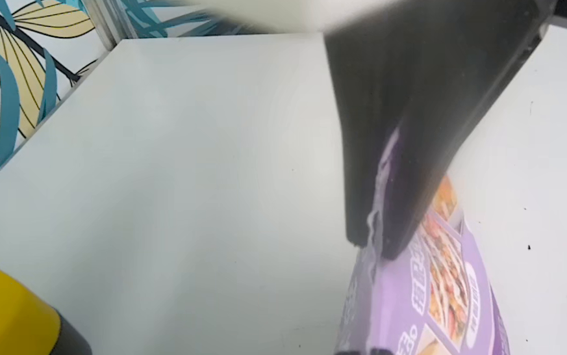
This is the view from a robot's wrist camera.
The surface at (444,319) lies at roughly 5.0 inches from the camera.
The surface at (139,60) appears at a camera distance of 25.9 inches.
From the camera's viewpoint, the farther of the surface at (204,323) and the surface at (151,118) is the surface at (151,118).
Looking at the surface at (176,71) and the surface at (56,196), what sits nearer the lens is the surface at (56,196).
